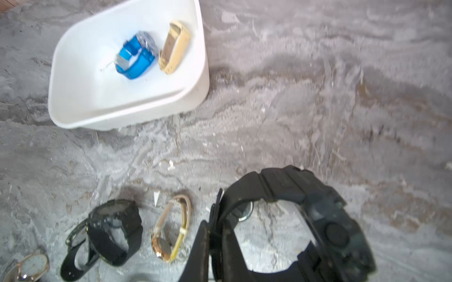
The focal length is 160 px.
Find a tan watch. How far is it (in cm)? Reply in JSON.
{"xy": [176, 43], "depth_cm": 24.8}
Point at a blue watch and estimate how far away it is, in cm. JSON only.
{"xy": [135, 65], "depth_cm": 25.6}
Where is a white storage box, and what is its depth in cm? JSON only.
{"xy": [94, 99], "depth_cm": 28.7}
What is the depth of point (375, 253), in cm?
17.0
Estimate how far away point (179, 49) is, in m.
0.25
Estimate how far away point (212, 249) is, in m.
0.08
